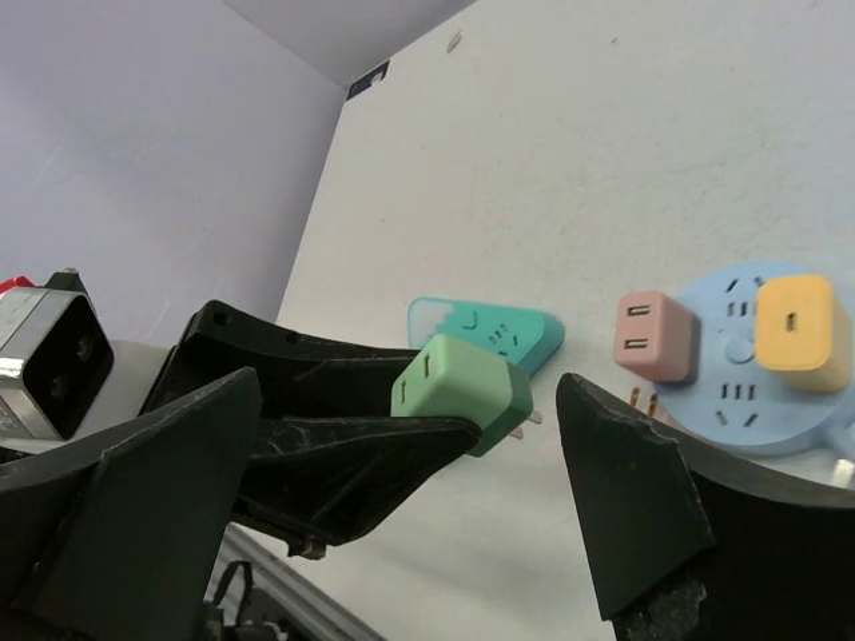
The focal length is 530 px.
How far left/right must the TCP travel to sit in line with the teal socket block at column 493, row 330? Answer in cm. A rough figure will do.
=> 5 cm right
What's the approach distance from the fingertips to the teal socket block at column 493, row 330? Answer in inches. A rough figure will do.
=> 7 in
